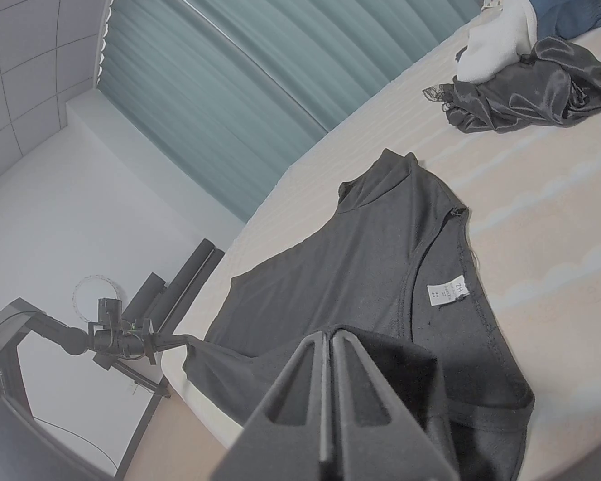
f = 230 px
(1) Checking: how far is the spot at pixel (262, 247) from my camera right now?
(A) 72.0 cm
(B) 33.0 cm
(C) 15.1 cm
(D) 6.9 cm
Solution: A
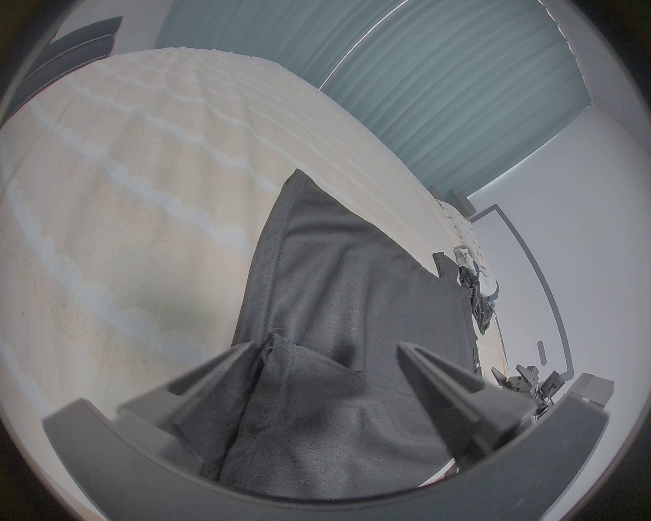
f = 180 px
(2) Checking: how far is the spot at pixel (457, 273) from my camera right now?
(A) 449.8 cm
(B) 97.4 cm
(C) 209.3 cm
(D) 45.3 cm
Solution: D
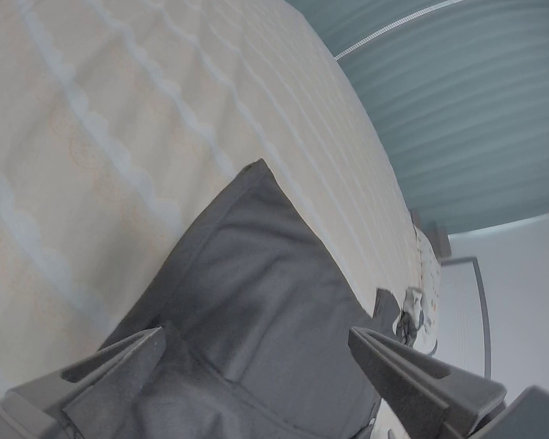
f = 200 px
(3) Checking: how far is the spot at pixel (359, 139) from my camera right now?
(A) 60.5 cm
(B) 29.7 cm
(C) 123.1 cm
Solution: A
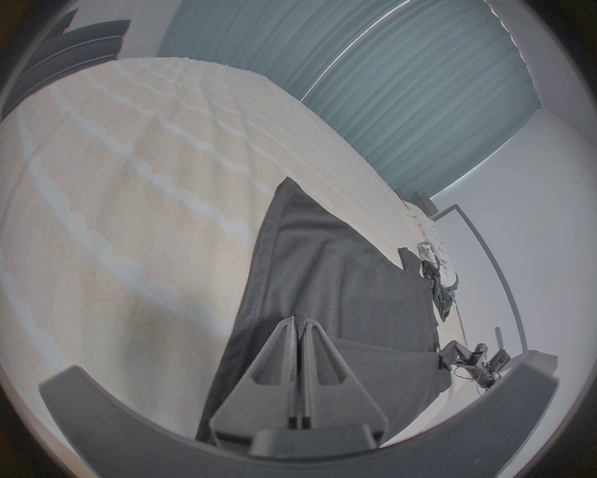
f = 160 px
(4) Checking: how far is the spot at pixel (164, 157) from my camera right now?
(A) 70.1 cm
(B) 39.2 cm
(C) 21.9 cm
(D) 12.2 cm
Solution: D
